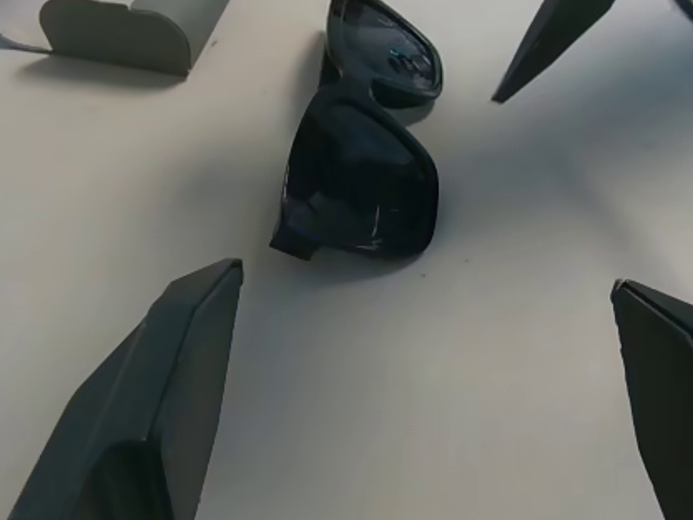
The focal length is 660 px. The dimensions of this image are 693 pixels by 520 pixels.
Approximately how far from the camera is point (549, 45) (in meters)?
0.216

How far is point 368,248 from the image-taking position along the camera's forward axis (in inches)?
9.44

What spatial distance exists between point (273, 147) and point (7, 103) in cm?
11.7

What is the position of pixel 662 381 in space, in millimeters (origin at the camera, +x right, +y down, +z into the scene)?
(51, 20, 104)

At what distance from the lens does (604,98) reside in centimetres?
31.3

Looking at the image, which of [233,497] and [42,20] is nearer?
[233,497]

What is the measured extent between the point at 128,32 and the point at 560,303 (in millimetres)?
213

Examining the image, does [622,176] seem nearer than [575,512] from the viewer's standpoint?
No

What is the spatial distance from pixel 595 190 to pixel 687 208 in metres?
0.039

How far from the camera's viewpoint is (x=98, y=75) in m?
0.301

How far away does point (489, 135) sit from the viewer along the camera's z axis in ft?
0.963

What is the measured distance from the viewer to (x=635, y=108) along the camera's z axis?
309mm

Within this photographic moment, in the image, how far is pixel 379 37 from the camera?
0.999ft

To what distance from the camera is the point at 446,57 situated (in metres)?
0.326

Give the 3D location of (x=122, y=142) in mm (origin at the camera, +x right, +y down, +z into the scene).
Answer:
(-94, -49, 278)

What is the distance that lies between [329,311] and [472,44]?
17.7 cm

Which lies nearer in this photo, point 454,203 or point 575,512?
point 575,512

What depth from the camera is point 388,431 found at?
20.9cm

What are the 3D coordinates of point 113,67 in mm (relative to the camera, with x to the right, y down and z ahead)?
(-107, -89, 305)

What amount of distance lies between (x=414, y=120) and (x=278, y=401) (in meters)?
0.146

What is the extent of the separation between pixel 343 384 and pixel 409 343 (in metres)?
0.028
